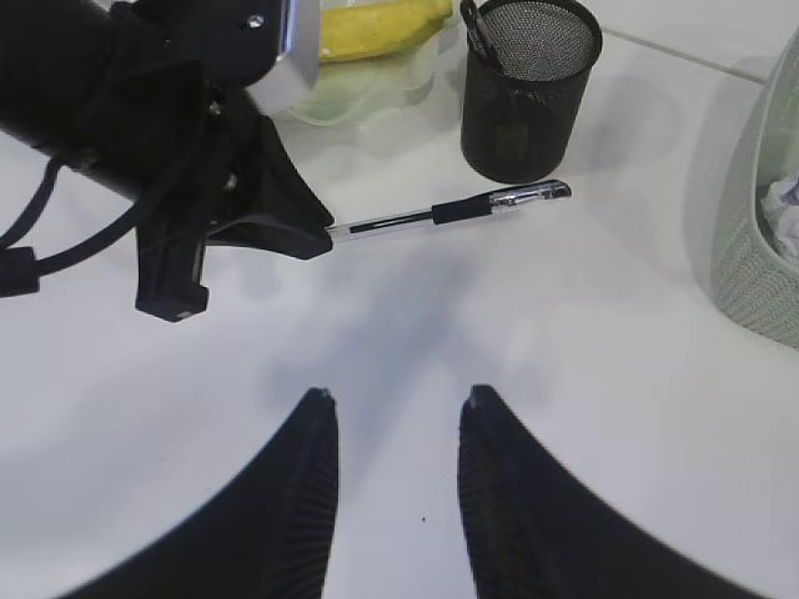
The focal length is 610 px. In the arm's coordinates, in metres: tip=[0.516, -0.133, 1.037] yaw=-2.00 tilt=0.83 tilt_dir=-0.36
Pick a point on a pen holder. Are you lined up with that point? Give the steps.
Pen holder: pixel (523, 87)
Where the gripper would land if it went straight down: (421, 488)
Gap right in the image ≈ 0.069 m
Gap up in the image ≈ 0.220 m
Image right, in the arm's axes = (cos(yaw), sin(yaw)) = (cos(-2.00), sin(-2.00)) = (-0.416, -0.909)
Image up, in the arm's axes = (-sin(yaw), cos(yaw)) = (0.909, -0.416)
Move = gap right * image right + gap up * image up = 0.069 * (-0.416, -0.909) + 0.220 * (0.909, -0.416) = (0.171, -0.154) m
Target = tip + move = (0.516, -0.133) + (0.171, -0.154) = (0.687, -0.287) m
Distance to move = sqrt(0.171^2 + (-0.154)^2) = 0.230 m
Lined up (within 0.02 m)? 0.230 >= 0.02, so no
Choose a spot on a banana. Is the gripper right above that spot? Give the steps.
Banana: pixel (373, 29)
Where the gripper would land if it went straight down: (421, 488)
Gap right in the image ≈ -0.027 m
Gap up in the image ≈ 0.340 m
Image right, in the arm's axes = (cos(yaw), sin(yaw)) = (cos(-2.00), sin(-2.00)) = (-0.416, -0.909)
Image up, in the arm's axes = (-sin(yaw), cos(yaw)) = (0.909, -0.416)
Move = gap right * image right + gap up * image up = -0.027 * (-0.416, -0.909) + 0.340 * (0.909, -0.416) = (0.320, -0.117) m
Target = tip + move = (0.516, -0.133) + (0.320, -0.117) = (0.836, -0.250) m
Distance to move = sqrt(0.320^2 + (-0.117)^2) = 0.341 m
Lined up (within 0.02 m)? 0.341 >= 0.02, so no
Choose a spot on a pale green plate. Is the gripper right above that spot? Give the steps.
Pale green plate: pixel (373, 82)
Where the gripper would land if it went straight down: (421, 488)
Gap right in the image ≈ -0.030 m
Gap up in the image ≈ 0.317 m
Image right, in the arm's axes = (cos(yaw), sin(yaw)) = (cos(-2.00), sin(-2.00)) = (-0.416, -0.909)
Image up, in the arm's axes = (-sin(yaw), cos(yaw)) = (0.909, -0.416)
Move = gap right * image right + gap up * image up = -0.030 * (-0.416, -0.909) + 0.317 * (0.909, -0.416) = (0.301, -0.105) m
Target = tip + move = (0.516, -0.133) + (0.301, -0.105) = (0.817, -0.238) m
Distance to move = sqrt(0.301^2 + (-0.105)^2) = 0.319 m
Lined up (within 0.02 m)? 0.319 >= 0.02, so no
